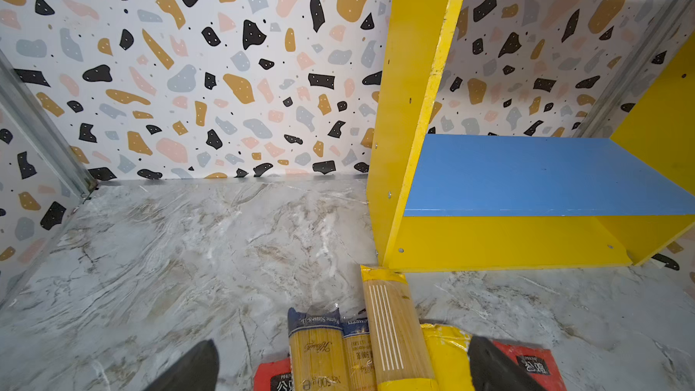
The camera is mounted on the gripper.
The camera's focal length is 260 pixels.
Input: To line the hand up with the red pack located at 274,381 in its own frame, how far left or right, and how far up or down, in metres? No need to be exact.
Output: It's 0.08 meters left and 0.22 meters down in the gripper's frame.
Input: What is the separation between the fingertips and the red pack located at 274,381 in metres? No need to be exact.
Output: I estimate 0.27 meters.
